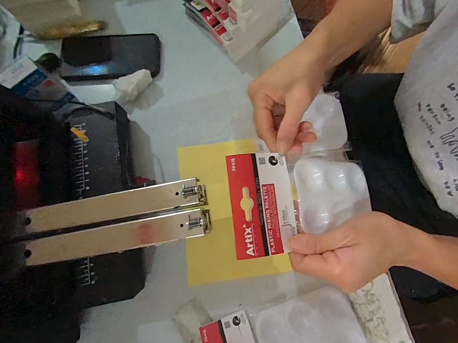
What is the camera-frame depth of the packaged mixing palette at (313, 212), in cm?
22.7
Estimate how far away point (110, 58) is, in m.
0.34
